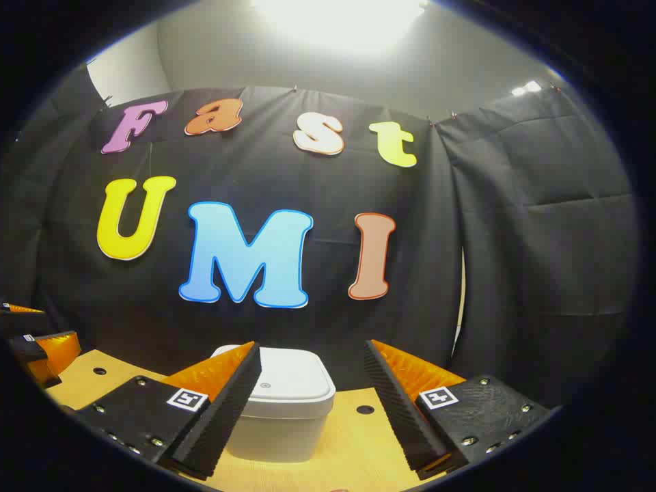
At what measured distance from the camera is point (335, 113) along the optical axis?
76.1 cm

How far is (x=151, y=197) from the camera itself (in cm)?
47.7

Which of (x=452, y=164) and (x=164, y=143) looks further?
(x=452, y=164)

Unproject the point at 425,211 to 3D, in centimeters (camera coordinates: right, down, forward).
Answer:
(36.2, -14.6, 74.2)

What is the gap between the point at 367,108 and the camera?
825mm

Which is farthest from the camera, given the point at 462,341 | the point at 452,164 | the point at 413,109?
the point at 413,109

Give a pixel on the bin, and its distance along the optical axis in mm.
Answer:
(282, 404), 201 mm

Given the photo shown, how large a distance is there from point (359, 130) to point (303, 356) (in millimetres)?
890

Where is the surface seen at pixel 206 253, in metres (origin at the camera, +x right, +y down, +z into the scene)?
(-0.316, 0.020, 0.507)

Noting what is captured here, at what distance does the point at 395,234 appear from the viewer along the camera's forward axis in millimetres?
715

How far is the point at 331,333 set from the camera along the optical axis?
23.93 inches

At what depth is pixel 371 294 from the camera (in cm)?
66.3

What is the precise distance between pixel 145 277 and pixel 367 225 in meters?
0.692

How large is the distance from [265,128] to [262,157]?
0.156 m

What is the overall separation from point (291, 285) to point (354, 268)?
0.199 metres

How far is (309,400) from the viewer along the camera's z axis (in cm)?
21.5

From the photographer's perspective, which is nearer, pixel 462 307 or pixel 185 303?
pixel 185 303

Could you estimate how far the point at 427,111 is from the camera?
2.950 ft
